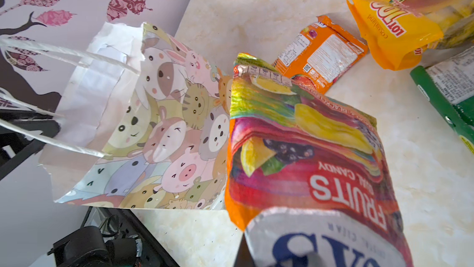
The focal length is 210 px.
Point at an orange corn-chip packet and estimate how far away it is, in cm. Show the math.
Pixel: (324, 50)
Edge pixels: (297, 35), (341, 75)
Apparent size = sqrt((341 - 297)^2 + (75 - 35)^2) = 59 px
Actual size: about 11.0 cm
Depth = focal length * actual size / apparent size = 210 * 11.0 / 59 = 39.2 cm
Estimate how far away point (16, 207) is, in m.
0.56
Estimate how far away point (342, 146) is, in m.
0.11
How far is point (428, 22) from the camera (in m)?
0.25
